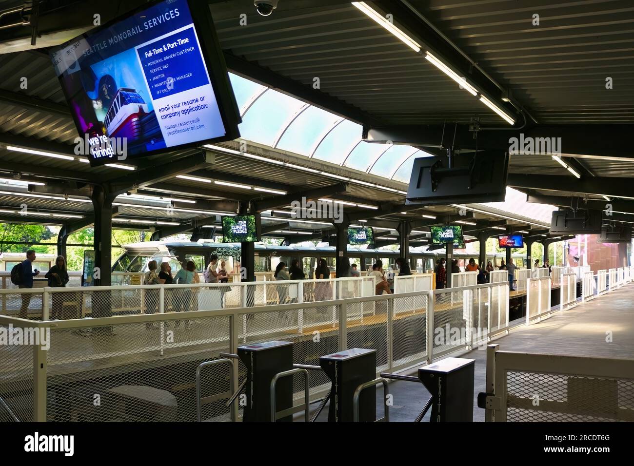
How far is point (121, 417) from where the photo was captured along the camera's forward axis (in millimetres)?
4762

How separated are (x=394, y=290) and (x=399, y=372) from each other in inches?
296

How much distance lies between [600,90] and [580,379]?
20.9 feet

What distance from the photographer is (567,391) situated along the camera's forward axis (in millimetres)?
3398

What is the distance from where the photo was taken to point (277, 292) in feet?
40.7

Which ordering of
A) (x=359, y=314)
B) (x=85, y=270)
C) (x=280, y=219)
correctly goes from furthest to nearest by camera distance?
(x=280, y=219), (x=85, y=270), (x=359, y=314)

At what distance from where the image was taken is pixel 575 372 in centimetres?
331

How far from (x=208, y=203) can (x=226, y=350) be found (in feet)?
50.2

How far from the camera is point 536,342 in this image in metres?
12.0

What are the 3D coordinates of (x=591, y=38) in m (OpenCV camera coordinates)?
(3.08, -2.19, 6.55)

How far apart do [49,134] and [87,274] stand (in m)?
7.17

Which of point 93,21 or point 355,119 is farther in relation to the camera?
point 355,119

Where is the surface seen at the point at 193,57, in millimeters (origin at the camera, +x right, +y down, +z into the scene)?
(-1050, -1489, 4949)

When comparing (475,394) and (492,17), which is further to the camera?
(475,394)

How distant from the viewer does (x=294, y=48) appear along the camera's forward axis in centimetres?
710

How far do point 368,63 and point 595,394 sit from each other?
5.42m

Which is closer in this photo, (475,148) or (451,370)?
(451,370)

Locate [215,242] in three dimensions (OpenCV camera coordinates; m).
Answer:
(-4.90, 0.44, 28.09)

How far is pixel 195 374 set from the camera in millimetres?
5492

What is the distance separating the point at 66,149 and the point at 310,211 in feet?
43.9

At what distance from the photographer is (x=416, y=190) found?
34.0 ft

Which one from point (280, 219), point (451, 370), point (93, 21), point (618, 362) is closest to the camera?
point (618, 362)

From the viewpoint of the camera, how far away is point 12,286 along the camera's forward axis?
18.8 m
